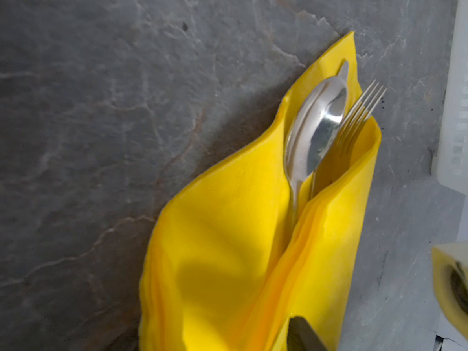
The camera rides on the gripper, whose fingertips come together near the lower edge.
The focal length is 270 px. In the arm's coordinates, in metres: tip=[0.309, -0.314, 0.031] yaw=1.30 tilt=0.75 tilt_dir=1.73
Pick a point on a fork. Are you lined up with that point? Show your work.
Fork: at (359, 115)
Spot straight below the gripper: (208, 324)
Error right in the image ≈ 0.106 m
Error up in the image ≈ 0.076 m
Image right, in the arm's axes = (cos(yaw), sin(yaw)) = (cos(1.30), sin(1.30)) = (0.267, 0.964)
Image up, in the arm's axes = (-sin(yaw), cos(yaw)) = (-0.964, 0.267)
Move = error right × image right + error up × image up = 0.106 × (0.267, 0.964) + 0.076 × (-0.964, 0.267) = (-0.045, 0.122) m
Target = tip + move = (0.309, -0.314) + (-0.045, 0.122) = (0.264, -0.192) m
Length of the move = √((-0.045)² + 0.122²) = 0.130 m
Lined up (within 0.02 m)? 0.130 ≥ 0.02, so no
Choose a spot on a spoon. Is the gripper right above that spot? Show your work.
Spoon: at (321, 123)
Spot straight below the gripper: (208, 324)
Error right in the image ≈ 0.052 m
Error up in the image ≈ 0.070 m
Image right, in the arm's axes = (cos(yaw), sin(yaw)) = (cos(1.30), sin(1.30)) = (0.267, 0.964)
Image up, in the arm's axes = (-sin(yaw), cos(yaw)) = (-0.964, 0.267)
Move = error right × image right + error up × image up = 0.052 × (0.267, 0.964) + 0.070 × (-0.964, 0.267) = (-0.054, 0.069) m
Target = tip + move = (0.309, -0.314) + (-0.054, 0.069) = (0.255, -0.245) m
Length of the move = √((-0.054)² + 0.069²) = 0.088 m
Lined up (within 0.02 m)? 0.088 ≥ 0.02, so no
